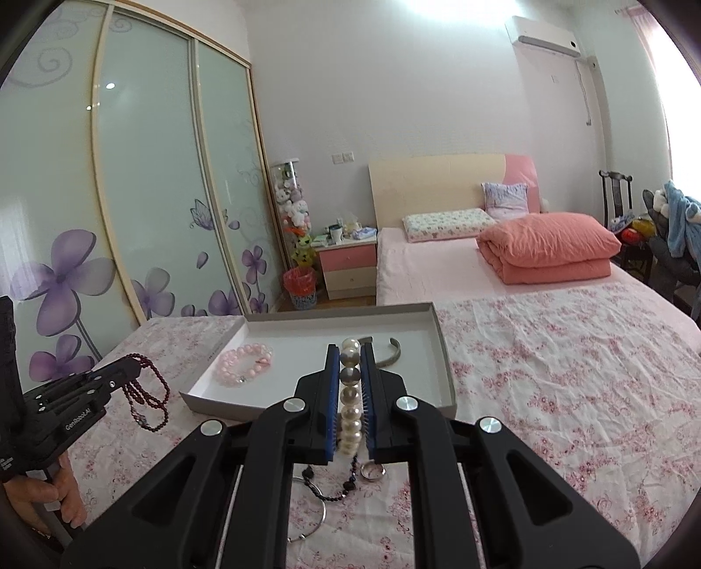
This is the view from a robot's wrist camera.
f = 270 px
### In this picture, how far from the camera is the spot at pixel <265, 266>?
211 centimeters

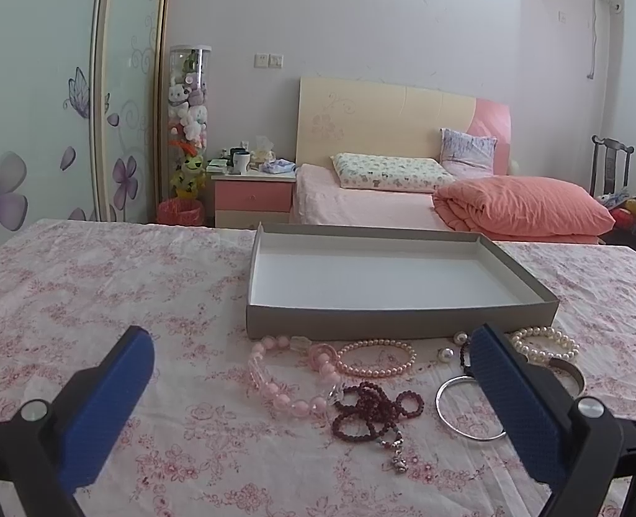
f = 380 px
### In this picture, how far from the camera is the spot at pixel <481, 367>?
10 centimeters

